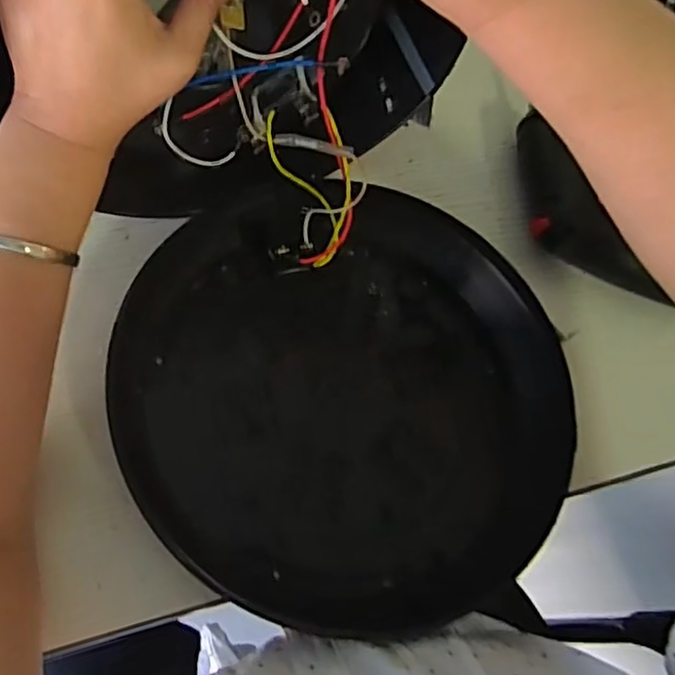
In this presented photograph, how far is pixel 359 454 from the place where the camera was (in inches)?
15.08

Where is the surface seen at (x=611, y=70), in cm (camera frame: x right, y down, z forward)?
(10.6, -10.7, 26.6)

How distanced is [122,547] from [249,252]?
18.9 centimetres

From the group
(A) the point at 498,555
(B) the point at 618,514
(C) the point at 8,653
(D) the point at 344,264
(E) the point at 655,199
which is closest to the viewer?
(C) the point at 8,653

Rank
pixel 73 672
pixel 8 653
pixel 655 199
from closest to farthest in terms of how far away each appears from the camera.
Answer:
pixel 8 653, pixel 655 199, pixel 73 672

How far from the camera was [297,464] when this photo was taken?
37.1 cm

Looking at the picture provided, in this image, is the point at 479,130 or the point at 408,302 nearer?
the point at 408,302

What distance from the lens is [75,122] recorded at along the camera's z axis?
26.1 centimetres

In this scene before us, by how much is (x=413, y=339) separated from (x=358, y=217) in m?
0.088

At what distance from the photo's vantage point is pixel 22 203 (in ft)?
0.845

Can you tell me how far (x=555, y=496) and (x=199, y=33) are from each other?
0.298 meters

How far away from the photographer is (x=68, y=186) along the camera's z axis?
270 millimetres

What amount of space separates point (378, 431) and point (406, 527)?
2.17 inches

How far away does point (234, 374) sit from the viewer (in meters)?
0.378

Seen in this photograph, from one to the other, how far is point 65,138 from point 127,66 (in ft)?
0.136

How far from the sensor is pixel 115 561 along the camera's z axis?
333mm

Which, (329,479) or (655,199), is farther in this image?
(329,479)

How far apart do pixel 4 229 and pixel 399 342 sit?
0.801 ft

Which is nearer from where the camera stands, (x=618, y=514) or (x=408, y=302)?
(x=408, y=302)

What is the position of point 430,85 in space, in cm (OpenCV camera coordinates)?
(5.4, -15.5, 39.3)

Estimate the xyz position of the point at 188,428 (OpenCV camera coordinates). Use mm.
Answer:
(-87, 51, 358)

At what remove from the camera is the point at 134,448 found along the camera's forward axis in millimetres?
343

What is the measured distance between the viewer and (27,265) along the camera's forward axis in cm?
27.1
